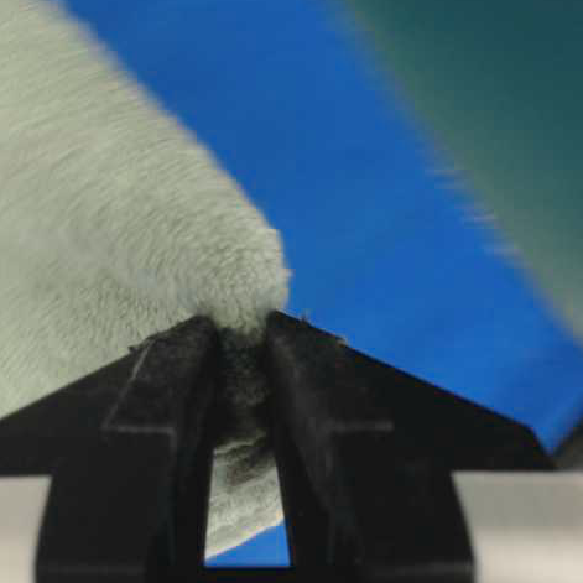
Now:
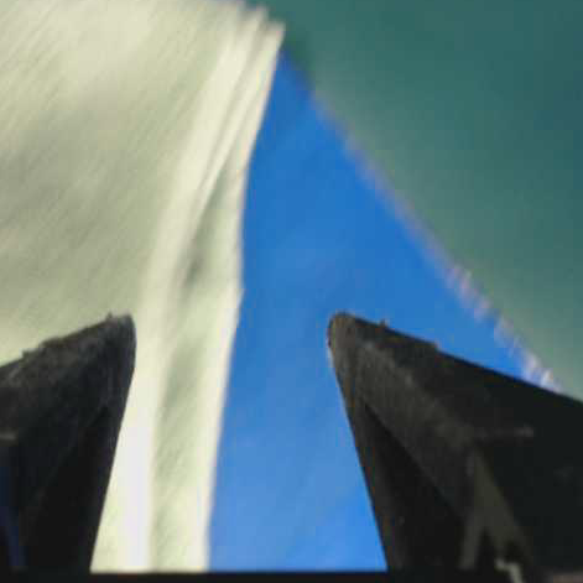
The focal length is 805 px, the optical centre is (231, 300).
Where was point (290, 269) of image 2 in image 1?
[320, 151]
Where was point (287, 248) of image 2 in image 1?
[318, 140]
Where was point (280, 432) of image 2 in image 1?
[317, 239]
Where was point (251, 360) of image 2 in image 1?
[300, 199]
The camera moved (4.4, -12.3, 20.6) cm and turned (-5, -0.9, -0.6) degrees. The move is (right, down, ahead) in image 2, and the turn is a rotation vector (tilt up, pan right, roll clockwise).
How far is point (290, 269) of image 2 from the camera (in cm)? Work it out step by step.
Match in image 1: (320, 151)
Lens distortion: small
Without the rotation = (320, 151) rotated by (5, 0.9, 0.6) degrees = (337, 78)
Disparity in y = 78 − 269 = -191 px
Pixels from centre = 78 − 300 = -222 px
Depth = (focal length × move down − pixels from centre × move ahead) ÷ disparity = (805 × (-12.3) − (-222) × 20.6) ÷ (-191) = (-9901.5 − (-4573.2)) ÷ (-191) = -5328.3 ÷ (-191) = 27.9 cm
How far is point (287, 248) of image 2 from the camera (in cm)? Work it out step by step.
Match in image 1: (318, 140)
Lens distortion: small
Without the rotation = (318, 140) rotated by (5, 0.9, 0.6) degrees = (335, 66)
Disparity in y = 66 − 248 = -182 px
Pixels from centre = 66 − 300 = -234 px
Depth = (focal length × move down − pixels from centre × move ahead) ÷ disparity = (805 × (-12.3) − (-234) × 20.6) ÷ (-182) = (-9901.5 − (-4820.4)) ÷ (-182) = -5081.1 ÷ (-182) = 27.9 cm
